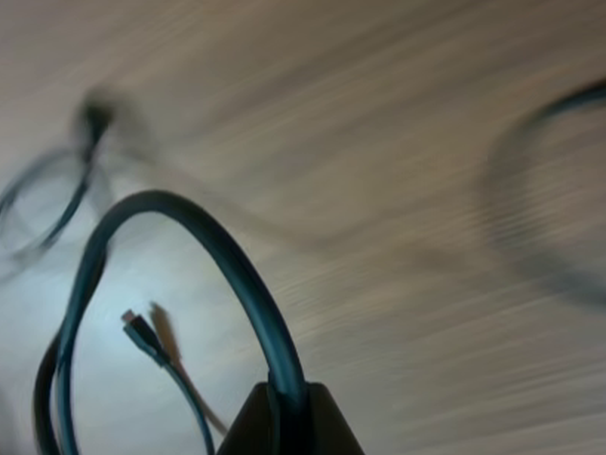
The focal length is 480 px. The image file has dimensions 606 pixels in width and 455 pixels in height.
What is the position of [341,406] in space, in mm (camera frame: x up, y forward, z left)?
(-112, 299, -24)

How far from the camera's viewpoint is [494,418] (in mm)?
278

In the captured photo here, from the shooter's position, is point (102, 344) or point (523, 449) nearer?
point (523, 449)

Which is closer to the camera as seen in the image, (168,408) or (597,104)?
(597,104)

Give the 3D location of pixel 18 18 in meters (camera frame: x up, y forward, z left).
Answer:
(0.159, 0.359, 0.217)

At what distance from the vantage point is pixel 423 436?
0.288 metres

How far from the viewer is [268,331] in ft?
0.287

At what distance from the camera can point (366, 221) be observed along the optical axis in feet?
0.969

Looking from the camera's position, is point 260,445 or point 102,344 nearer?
point 260,445

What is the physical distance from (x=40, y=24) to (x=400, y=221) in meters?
0.302

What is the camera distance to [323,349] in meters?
0.302

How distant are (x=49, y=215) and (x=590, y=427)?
378 mm

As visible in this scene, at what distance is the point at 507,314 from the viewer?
0.276 meters

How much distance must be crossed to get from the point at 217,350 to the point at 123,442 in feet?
0.333

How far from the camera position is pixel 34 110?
1.166 ft

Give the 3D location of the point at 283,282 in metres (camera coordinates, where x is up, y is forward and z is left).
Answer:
(-0.035, 0.308, 0.012)

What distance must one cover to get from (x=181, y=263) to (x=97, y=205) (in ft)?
0.258

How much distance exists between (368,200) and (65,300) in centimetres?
23.2

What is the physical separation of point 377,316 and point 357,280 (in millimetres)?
24

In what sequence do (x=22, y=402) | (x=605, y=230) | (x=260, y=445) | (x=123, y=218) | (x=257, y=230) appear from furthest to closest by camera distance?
(x=22, y=402) > (x=123, y=218) > (x=257, y=230) > (x=605, y=230) > (x=260, y=445)

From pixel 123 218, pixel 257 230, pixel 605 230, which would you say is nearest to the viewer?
pixel 605 230

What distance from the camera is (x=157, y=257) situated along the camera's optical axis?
1.083 feet

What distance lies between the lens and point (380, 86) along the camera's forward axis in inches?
11.52
